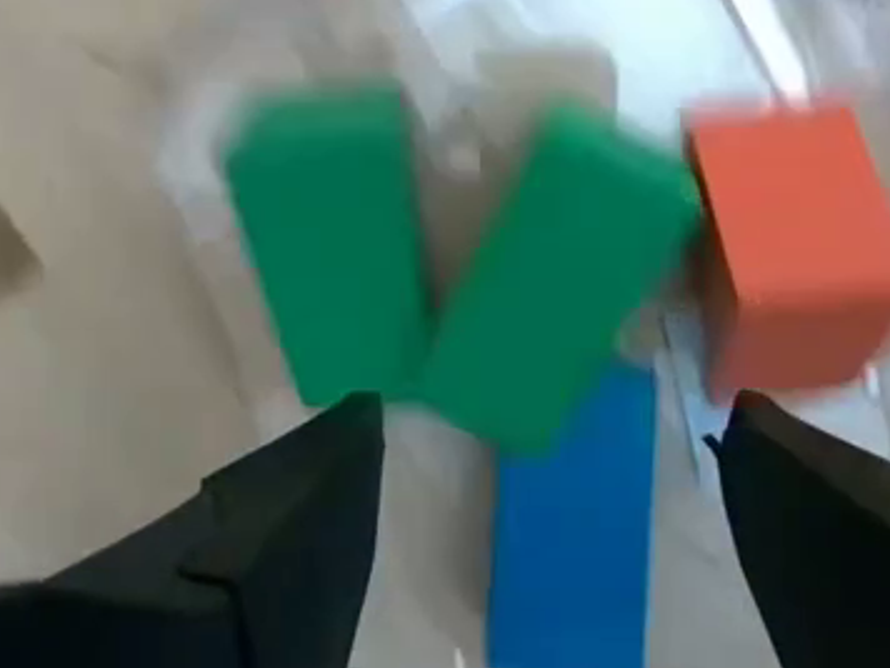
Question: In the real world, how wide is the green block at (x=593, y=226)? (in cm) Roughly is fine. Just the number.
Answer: 3

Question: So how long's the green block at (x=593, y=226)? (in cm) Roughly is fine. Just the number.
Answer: 6

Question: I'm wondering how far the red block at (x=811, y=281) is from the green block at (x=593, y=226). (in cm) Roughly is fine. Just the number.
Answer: 3

